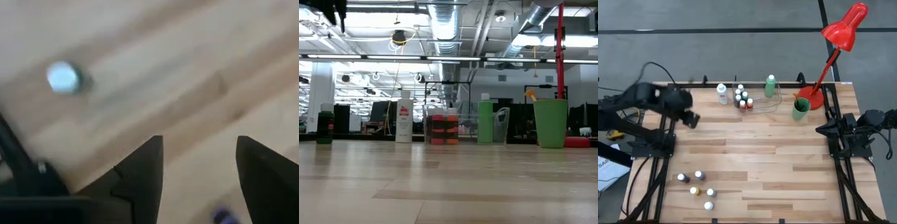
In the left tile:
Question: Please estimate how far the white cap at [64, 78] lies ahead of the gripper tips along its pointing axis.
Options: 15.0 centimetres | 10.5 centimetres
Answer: 15.0 centimetres

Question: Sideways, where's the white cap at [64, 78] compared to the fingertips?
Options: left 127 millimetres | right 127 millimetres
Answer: left 127 millimetres

